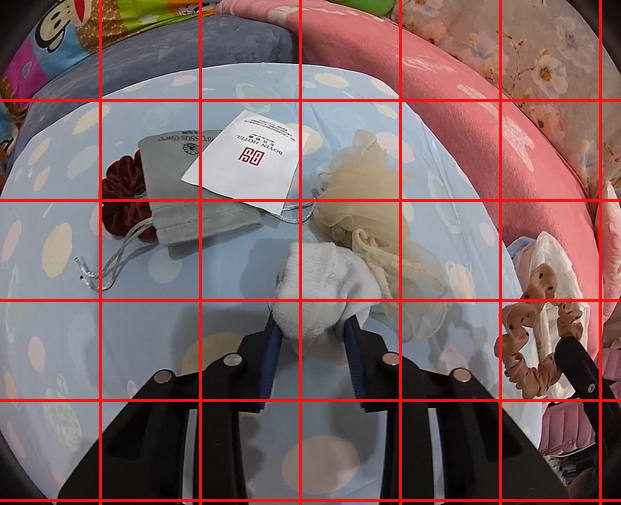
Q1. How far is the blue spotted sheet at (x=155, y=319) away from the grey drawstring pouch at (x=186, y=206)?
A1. 7.0 cm

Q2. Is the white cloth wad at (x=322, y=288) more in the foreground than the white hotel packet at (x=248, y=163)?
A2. Yep

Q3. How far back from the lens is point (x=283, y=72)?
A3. 25.7 cm

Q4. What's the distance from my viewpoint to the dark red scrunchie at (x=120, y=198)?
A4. 11.8 cm

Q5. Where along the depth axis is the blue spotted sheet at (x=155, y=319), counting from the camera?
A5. 11.8 cm

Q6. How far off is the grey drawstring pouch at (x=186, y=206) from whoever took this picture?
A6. 12.5 cm

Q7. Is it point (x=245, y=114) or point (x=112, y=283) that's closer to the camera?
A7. Point (x=112, y=283)

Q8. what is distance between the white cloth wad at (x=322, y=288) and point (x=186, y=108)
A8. 23.0 cm

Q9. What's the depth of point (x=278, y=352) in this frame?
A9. 9.7 cm

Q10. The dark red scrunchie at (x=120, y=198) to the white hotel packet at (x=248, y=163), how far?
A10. 9.4 cm

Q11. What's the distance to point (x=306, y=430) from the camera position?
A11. 11.1 cm

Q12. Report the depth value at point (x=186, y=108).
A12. 19.2 cm

